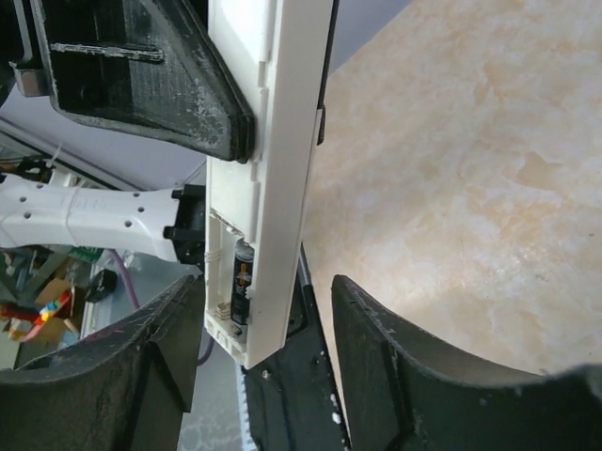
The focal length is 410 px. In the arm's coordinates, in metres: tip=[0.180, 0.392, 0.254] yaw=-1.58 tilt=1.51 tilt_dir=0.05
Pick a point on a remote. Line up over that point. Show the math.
Remote: pixel (276, 141)
Spot straight below the gripper: (264, 284)
Error right in the image ≈ 0.042 m
Error up in the image ≈ 0.011 m
Image right, in the arm's axes = (cos(yaw), sin(yaw)) = (cos(-1.58), sin(-1.58)) = (-0.009, -1.000)
Image up, in the arm's axes = (-sin(yaw), cos(yaw)) = (1.000, -0.009)
Move = error right × image right + error up × image up = 0.042 × (-0.009, -1.000) + 0.011 × (1.000, -0.009) = (0.011, -0.042) m
Target = tip + move = (0.180, 0.392) + (0.011, -0.042) = (0.191, 0.350) m
Distance to move = √(0.011² + (-0.042)²) = 0.043 m
Lined up already (within 0.02 m)? 0.043 ≥ 0.02, so no
